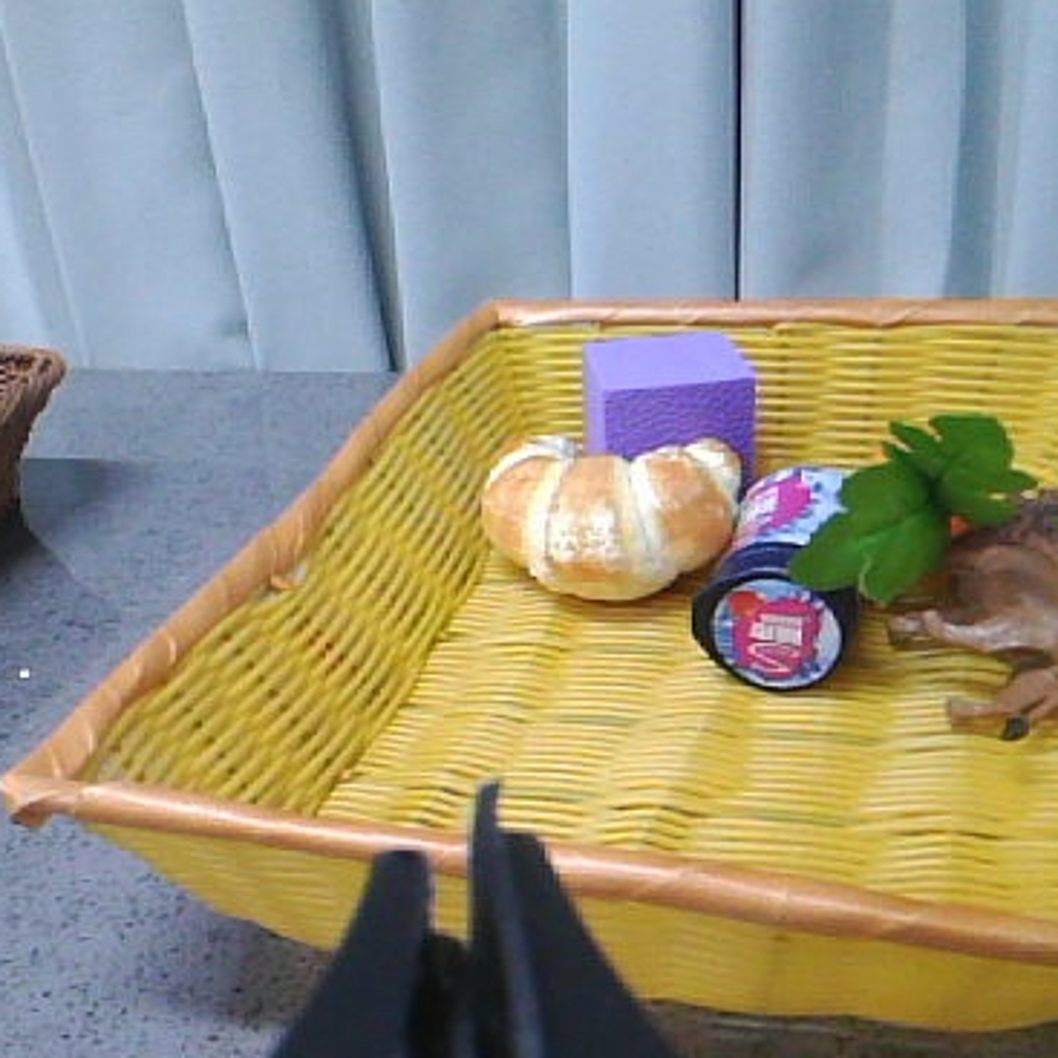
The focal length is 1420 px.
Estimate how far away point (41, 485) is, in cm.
70.6
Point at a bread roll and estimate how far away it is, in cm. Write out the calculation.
Position in the image: (606, 526)
Opposite edges: (482, 516), (733, 521)
Size in pixels = √((733 - 482)² + (521 - 516)²) = 251 px
Physical size ≈ 9.4 cm
Distance = focal length × physical size / size in pixels = 1420 × 9.4 / 251 = 53.2 cm
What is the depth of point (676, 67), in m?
0.688
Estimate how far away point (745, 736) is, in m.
0.443
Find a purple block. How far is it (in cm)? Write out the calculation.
Position in the image: (678, 387)
Opposite edges: (586, 405), (753, 405)
Size in pixels = 753 - 586 = 167 px
Physical size ≈ 6.2 cm
Distance = focal length × physical size / size in pixels = 1420 × 6.2 / 167 = 52.7 cm
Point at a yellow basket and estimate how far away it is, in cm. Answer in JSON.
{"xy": [1050, 892], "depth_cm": 36.8}
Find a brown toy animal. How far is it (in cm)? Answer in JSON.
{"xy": [1010, 603], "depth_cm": 44.6}
